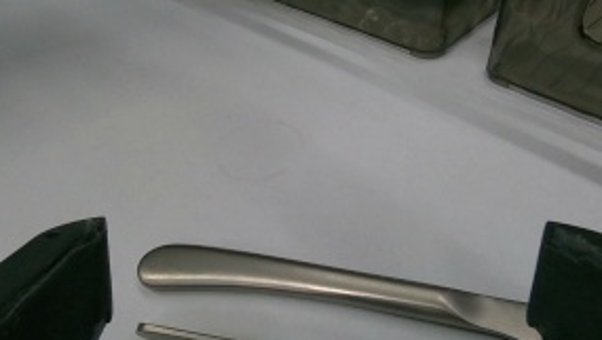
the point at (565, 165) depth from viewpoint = 18.0 centimeters
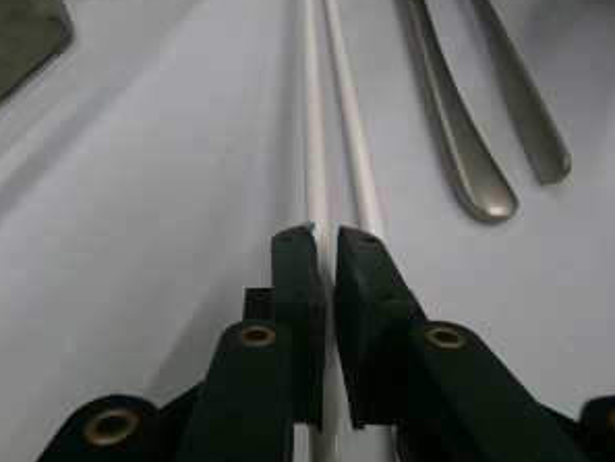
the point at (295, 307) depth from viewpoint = 7.5 centimeters
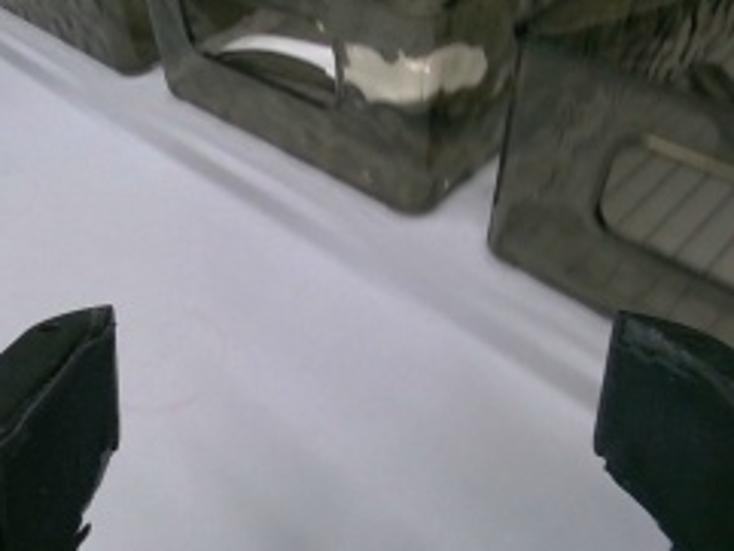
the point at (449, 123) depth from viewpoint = 22.3 centimeters
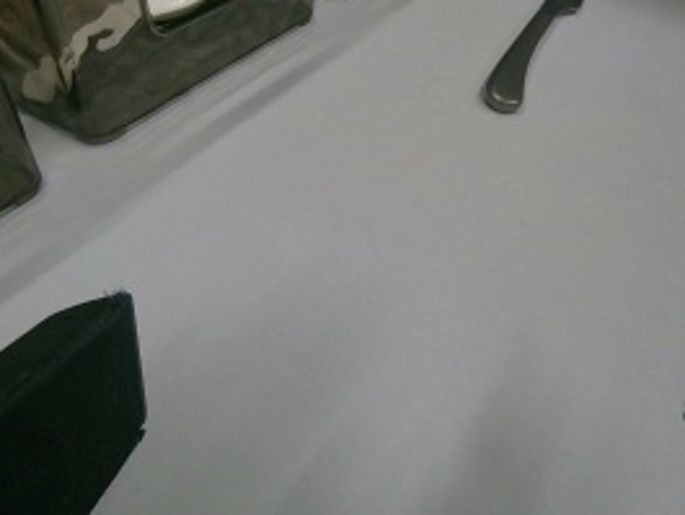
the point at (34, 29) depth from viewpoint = 18.9 centimeters
